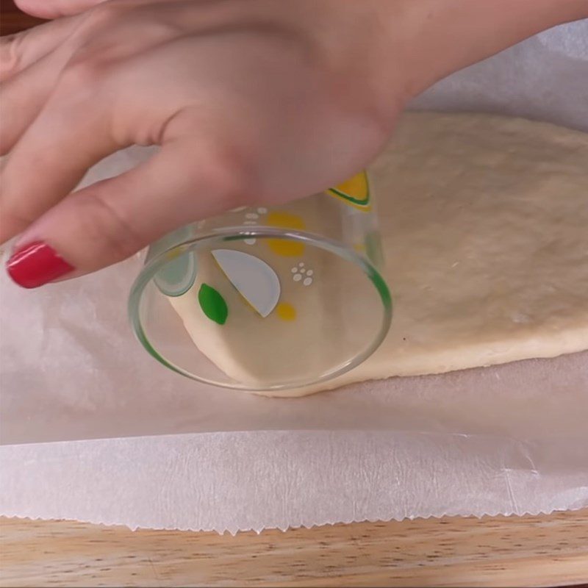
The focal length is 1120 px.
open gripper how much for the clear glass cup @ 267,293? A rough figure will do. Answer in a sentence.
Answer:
I'd put it at 8 cm.
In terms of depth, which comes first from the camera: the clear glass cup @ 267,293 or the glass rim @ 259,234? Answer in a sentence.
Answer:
Pretty sure it's the glass rim.
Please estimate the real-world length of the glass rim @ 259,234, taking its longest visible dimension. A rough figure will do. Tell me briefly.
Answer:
Approximately 8 cm.
